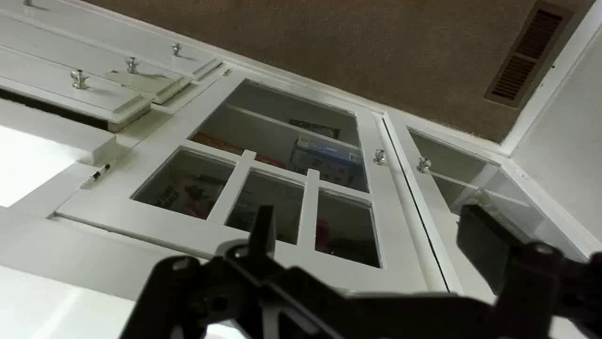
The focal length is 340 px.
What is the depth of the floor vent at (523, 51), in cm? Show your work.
Physical size ≈ 12.0 cm
Edges: (512, 46), (542, 62)
Size in pixels = sqrt((542 - 512)^2 + (62 - 46)^2) = 34 px
Distance = focal length * physical size / size in pixels = 340 * 12.0 / 34 = 120.0 cm
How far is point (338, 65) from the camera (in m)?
1.25
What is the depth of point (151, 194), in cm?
49.3
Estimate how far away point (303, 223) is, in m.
0.54
